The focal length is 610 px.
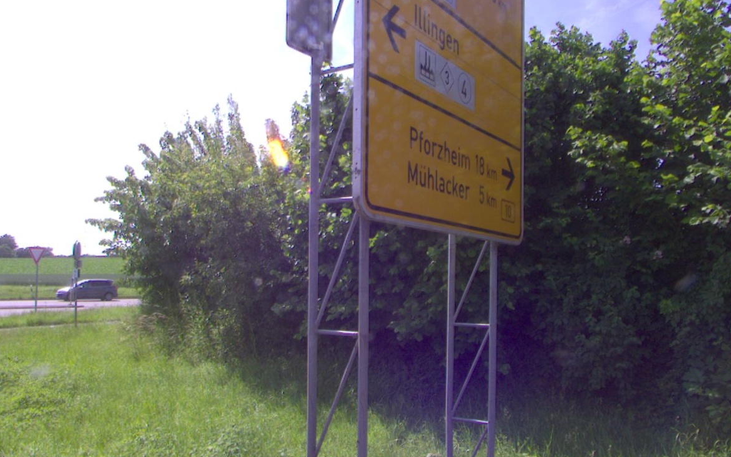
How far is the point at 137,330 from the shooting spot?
14082mm

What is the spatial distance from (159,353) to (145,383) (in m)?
2.69

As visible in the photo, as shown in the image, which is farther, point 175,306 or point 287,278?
point 175,306

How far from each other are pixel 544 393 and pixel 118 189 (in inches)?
481

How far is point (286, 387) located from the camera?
9.02 metres

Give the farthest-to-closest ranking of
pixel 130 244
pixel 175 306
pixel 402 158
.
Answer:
pixel 130 244 → pixel 175 306 → pixel 402 158

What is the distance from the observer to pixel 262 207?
1069cm

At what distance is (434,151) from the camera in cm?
440

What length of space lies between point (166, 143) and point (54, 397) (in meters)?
7.22

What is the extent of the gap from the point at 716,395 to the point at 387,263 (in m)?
4.36

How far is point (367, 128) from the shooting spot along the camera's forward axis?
3.72 metres

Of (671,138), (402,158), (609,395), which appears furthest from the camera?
(671,138)

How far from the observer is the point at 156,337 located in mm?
12376

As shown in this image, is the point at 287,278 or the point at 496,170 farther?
the point at 287,278

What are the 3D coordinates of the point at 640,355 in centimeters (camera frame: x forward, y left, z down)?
(697, -311, 139)

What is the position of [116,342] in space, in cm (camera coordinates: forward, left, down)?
(1371, 567, 249)

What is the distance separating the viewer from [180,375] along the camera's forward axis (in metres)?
9.78

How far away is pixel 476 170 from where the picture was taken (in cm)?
496

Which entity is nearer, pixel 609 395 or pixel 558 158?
pixel 609 395

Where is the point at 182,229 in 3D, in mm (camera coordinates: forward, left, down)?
(14030, 4203, 37)

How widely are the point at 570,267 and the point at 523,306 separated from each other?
0.75 meters

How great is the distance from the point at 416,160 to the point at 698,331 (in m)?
4.41

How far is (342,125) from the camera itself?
3.87 meters
